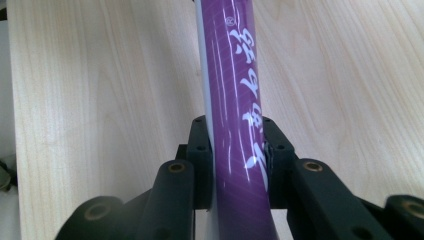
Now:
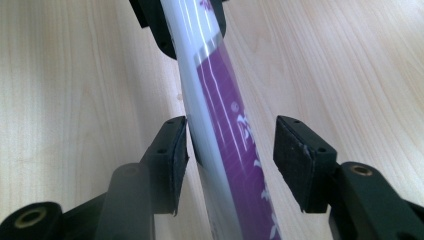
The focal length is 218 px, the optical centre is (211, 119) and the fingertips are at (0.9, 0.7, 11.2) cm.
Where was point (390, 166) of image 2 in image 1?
out of view
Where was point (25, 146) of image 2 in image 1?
[48, 130]
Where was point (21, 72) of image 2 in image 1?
[38, 57]
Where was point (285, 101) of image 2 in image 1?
[313, 72]
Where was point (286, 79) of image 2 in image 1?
[313, 47]
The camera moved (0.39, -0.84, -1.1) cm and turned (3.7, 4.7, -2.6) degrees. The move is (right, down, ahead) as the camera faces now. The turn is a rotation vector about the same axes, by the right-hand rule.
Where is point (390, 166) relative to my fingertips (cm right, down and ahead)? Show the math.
In image 1: out of view, so can't triangulate
Depth by eye ≈ 20.8 cm
Right of the camera ≈ 17.3 cm
Down from the camera ≈ 4.5 cm
Offset = (right, down, depth) - fingertips = (17.3, 4.5, 20.8) - (0.9, 0.7, 11.2) = (16.4, 3.8, 9.6) cm
If I closed now, would that point be between the fingertips? no
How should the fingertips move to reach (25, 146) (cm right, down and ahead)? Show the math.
In image 1: (48, 130)
Lens distortion: small
Corrected for the turn = (48, 130) rotated by (-3.7, -4.7, 2.6) degrees = (17, 137)
Parallax in y = 137 - 146 = -9 px, too small to triangulate
Depth by eye ≈ 16.8 cm
Right of the camera ≈ -14.5 cm
Down from the camera ≈ 2.1 cm
Offset = (right, down, depth) - fingertips = (-14.5, 2.1, 16.8) - (0.9, 0.7, 11.2) = (-15.4, 1.4, 5.6) cm
If I closed now, would that point be between the fingertips? no
